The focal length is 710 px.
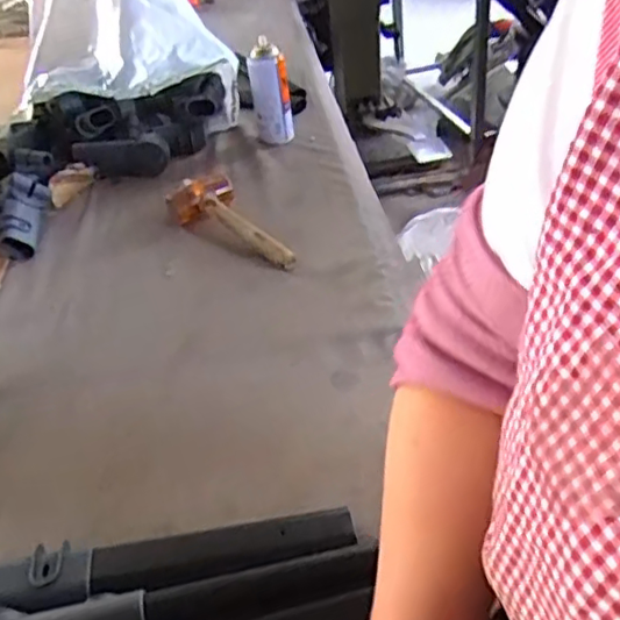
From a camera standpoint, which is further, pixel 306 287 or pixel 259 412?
pixel 306 287

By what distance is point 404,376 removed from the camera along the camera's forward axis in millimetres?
395

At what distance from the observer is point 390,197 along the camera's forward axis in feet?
8.920

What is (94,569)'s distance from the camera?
1.974 feet

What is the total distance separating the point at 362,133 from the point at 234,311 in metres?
2.137

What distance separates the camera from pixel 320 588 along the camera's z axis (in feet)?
1.885

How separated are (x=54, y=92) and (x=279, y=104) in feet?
1.370

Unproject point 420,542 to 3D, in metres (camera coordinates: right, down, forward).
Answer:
(0.057, 0.120, 0.364)

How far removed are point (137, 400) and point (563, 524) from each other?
633 mm

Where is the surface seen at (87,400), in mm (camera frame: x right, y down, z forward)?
(-256, 105, 814)

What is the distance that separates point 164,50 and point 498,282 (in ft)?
4.055

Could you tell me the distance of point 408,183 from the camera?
2.784 meters

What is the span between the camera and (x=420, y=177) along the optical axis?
110.02 inches

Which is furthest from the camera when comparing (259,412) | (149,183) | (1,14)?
(1,14)

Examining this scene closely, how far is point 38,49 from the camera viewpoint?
1615 mm

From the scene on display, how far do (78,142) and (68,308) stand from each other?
0.453 meters

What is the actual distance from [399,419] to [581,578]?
0.173 meters

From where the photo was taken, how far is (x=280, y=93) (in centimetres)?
131.4

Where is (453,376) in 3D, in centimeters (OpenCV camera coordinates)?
(7.5, 3.5, 37.0)

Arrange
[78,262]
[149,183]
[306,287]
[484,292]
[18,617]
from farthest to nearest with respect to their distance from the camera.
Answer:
[149,183] > [78,262] > [306,287] > [18,617] > [484,292]

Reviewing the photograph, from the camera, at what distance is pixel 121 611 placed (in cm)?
56.1

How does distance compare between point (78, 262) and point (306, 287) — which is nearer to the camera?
point (306, 287)

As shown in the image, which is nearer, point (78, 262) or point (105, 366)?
point (105, 366)
